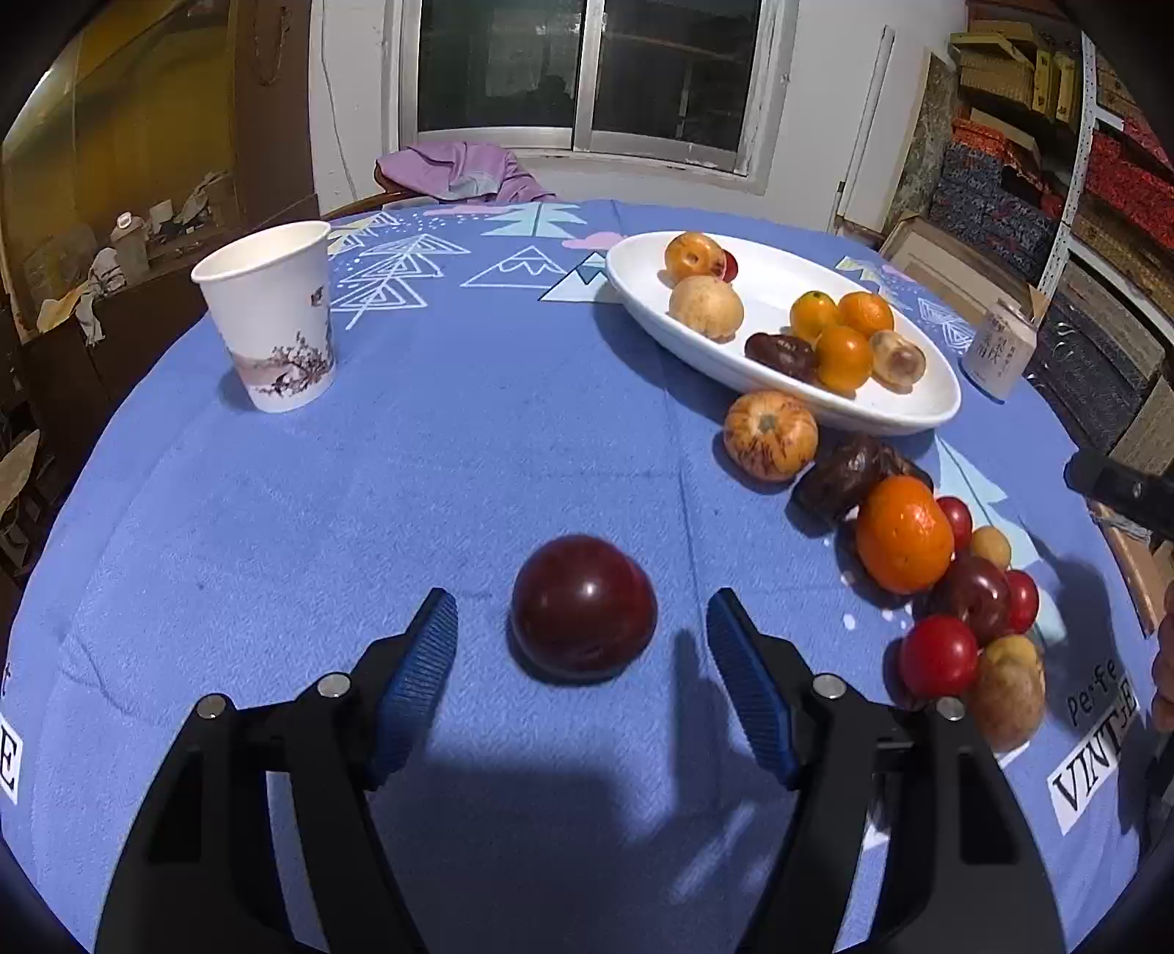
[request] Estimate the dark red plum at [584, 606]'s real width, not how big it looks in the image.
[reply] 1.5 inches
[request] What's the distance to the dark red plum at [584, 606] from the camera position?
[reply] 4.2 inches
[request] Where along the depth axis is the paper cup at [268, 316], counting from the camera?
[reply] 6.1 inches
[request] What's the 3D distance the paper cup at [268, 316] to the dark red plum at [584, 606]?
[reply] 7.1 inches
